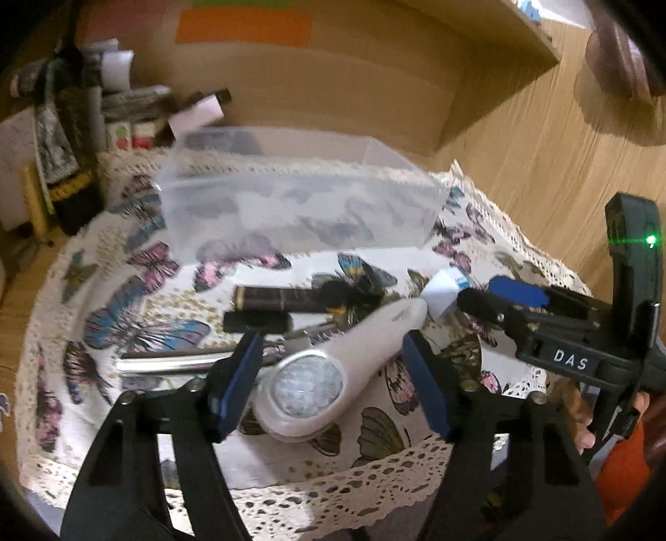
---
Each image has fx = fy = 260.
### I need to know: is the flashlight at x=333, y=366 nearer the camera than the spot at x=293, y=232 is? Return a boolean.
True

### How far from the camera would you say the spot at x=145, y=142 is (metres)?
0.218

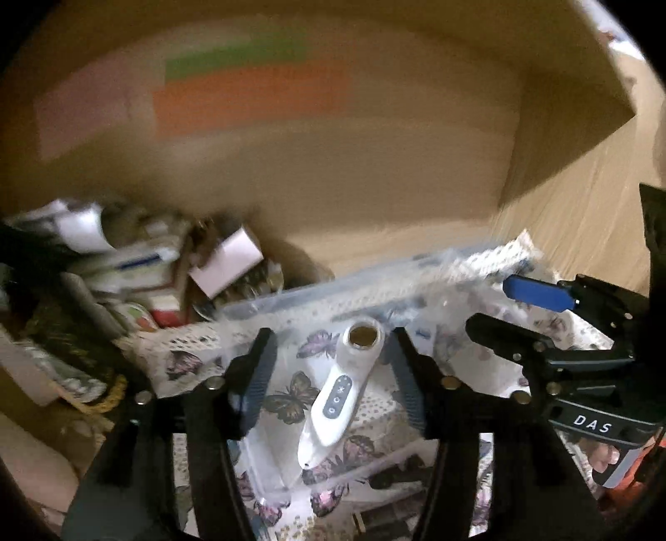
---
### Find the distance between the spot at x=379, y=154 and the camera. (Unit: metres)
0.288

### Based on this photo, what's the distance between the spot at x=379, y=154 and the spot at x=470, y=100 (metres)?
0.167

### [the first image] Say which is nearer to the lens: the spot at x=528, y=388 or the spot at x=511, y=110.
spot at x=528, y=388

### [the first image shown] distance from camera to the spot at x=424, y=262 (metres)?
0.259

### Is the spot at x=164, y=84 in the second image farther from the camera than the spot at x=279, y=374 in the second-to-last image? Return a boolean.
True

